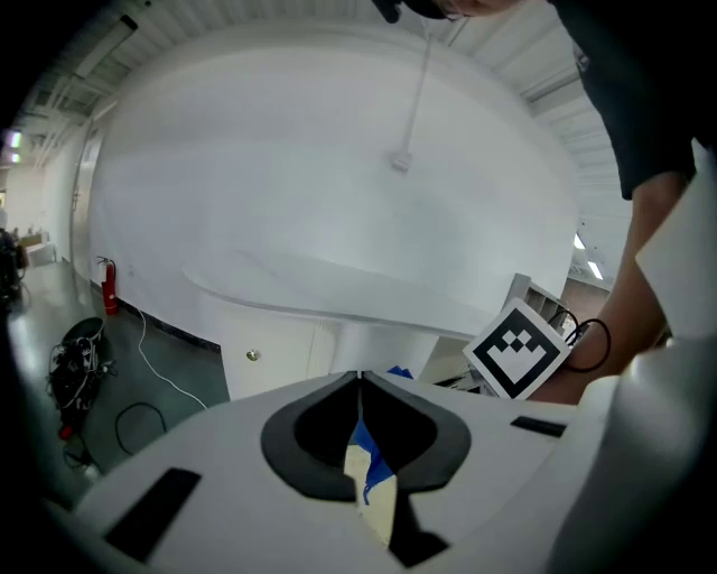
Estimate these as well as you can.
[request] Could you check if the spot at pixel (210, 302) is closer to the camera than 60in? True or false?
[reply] true
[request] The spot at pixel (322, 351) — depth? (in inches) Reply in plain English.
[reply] About 17.7in from the camera.
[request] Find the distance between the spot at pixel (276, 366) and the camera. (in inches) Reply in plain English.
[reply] 14.7in.
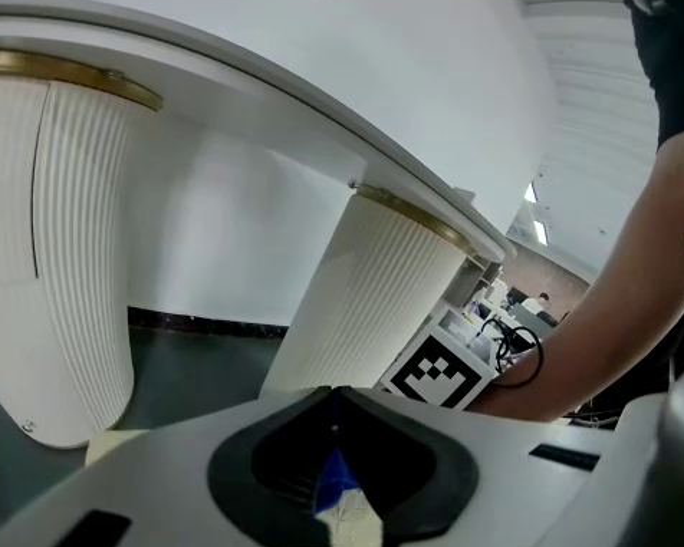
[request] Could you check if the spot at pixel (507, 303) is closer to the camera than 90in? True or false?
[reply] false
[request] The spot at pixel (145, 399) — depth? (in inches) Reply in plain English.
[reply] About 16.6in from the camera.
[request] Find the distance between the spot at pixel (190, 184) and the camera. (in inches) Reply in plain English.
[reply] 20.3in.
